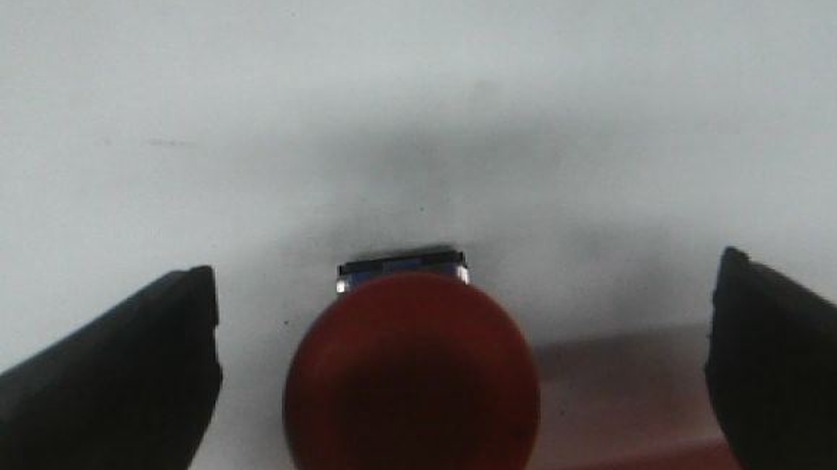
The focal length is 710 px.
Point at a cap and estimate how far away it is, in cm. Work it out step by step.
Position in the image: (412, 399)
Edge pixels: (284, 389), (539, 389)
Apparent span = 539 - 284 = 255 px
Actual span ~ 4.2 cm
Distance from the camera = focal length * actual span / apparent span = 710 * 4.2 / 255 = 11.7 cm
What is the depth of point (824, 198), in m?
0.20
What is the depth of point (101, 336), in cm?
7.9
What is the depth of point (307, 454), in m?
0.11
